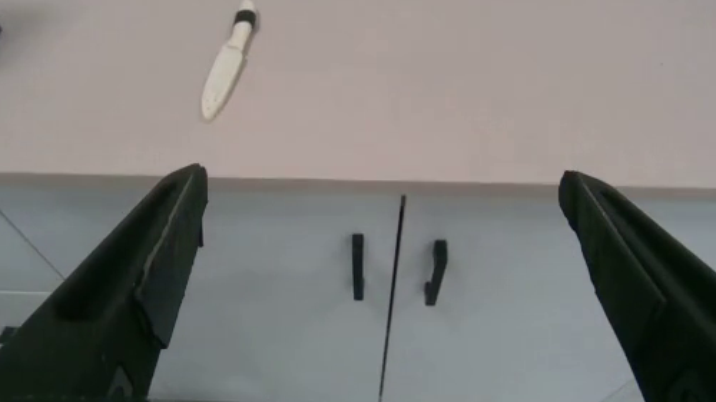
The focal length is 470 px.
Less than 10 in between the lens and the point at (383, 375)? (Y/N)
N
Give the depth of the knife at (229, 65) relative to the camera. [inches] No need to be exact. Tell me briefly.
The knife at (229, 65) lies at roughly 19 in from the camera.
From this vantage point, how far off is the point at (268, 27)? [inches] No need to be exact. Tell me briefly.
The camera is separated from the point at (268, 27) by 21 in.
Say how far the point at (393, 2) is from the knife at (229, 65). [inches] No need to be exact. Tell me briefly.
The knife at (229, 65) lies at a distance from the point at (393, 2) of about 9 in.
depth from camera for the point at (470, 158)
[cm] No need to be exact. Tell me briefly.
The distance between the lens and the point at (470, 158) is 41 cm.
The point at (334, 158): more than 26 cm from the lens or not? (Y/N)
Y
